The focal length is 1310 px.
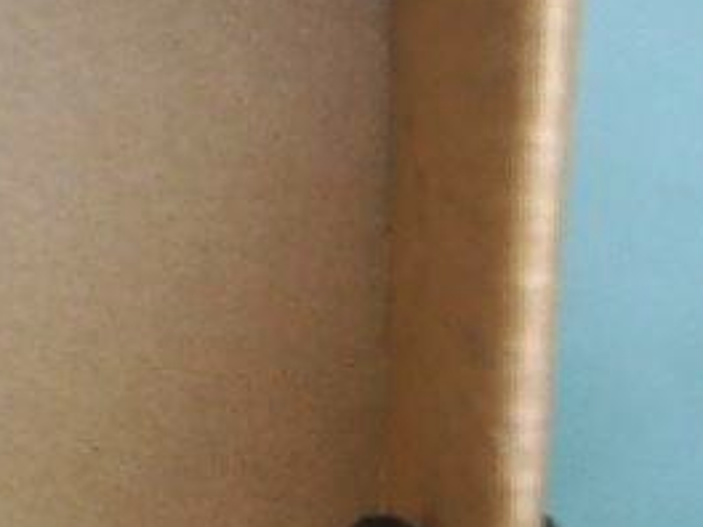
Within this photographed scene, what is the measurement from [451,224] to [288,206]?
6.8 cm

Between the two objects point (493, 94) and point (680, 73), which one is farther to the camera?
point (680, 73)

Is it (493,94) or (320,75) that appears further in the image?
(320,75)

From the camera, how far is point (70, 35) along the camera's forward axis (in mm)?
175

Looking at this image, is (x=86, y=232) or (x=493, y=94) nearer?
(x=493, y=94)

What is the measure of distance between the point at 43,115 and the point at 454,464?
9.0 cm

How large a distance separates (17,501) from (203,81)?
63 millimetres

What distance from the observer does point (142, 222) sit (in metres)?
0.18

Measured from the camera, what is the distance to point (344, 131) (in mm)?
180

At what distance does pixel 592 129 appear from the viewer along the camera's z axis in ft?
0.63

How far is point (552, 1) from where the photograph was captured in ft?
0.28

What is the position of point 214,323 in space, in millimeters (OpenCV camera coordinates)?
(-19, 8, 182)

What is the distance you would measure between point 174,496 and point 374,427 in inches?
1.16

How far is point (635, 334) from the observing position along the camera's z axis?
0.644ft

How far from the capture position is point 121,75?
6.95 inches

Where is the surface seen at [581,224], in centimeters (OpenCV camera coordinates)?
(3.4, -0.6, 19.4)

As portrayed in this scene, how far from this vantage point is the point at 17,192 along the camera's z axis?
0.18 metres

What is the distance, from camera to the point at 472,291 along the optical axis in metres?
0.10

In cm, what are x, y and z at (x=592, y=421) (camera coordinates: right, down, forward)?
(3.6, 2.4, 19.7)

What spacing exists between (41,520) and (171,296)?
0.04 m

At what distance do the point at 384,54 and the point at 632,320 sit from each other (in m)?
0.06
